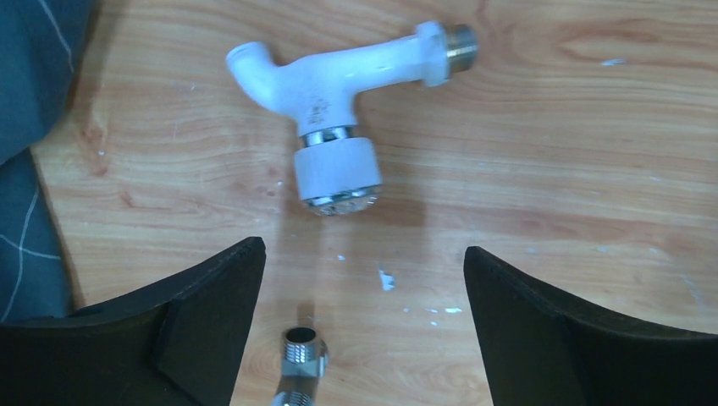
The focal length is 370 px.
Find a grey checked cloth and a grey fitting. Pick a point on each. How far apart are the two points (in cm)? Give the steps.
Grey checked cloth: at (43, 24), depth ~ 14.3 cm
Grey fitting: at (305, 353), depth ~ 19.1 cm
Offset across the image ~ 17.7 cm
Depth offset = 19.1 - 14.3 = 4.8 cm
Total distance = sqrt(offset across the image**2 + depth offset**2) = sqrt(17.7**2 + 4.8**2) = 18.3 cm
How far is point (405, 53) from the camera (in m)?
0.157
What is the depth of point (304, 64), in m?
0.159
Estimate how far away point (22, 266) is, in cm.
18.8
